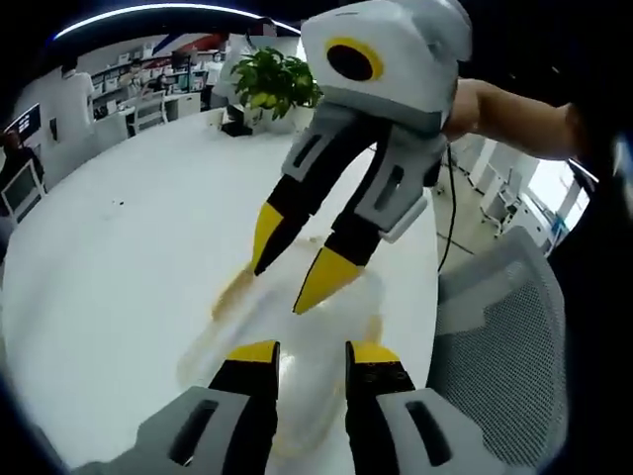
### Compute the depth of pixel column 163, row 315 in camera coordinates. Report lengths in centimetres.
approximately 18.1 centimetres

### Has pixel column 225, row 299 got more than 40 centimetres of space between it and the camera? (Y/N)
N

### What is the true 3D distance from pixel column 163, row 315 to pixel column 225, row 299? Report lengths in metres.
approximately 0.079 metres

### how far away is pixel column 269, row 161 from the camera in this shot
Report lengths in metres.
approximately 0.476 metres

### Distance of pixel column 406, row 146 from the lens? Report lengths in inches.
approximately 3.7 inches

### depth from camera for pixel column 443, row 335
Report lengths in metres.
approximately 0.254 metres

